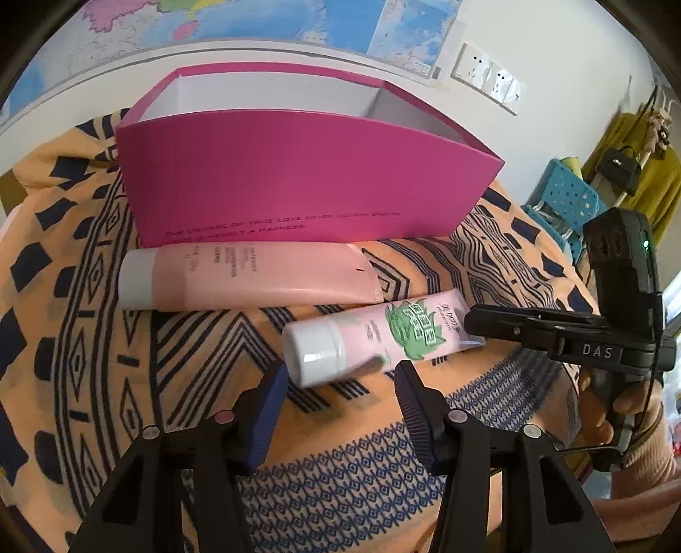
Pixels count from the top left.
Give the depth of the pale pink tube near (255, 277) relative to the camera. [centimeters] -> approximately 14.0 cm
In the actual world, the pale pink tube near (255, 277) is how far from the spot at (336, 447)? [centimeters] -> approximately 10.1 cm
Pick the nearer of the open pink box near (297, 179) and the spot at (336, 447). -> the spot at (336, 447)
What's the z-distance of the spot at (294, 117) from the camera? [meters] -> approximately 0.104 m
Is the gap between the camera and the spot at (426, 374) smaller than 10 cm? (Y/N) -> N
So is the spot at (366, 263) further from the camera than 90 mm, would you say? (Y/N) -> Y
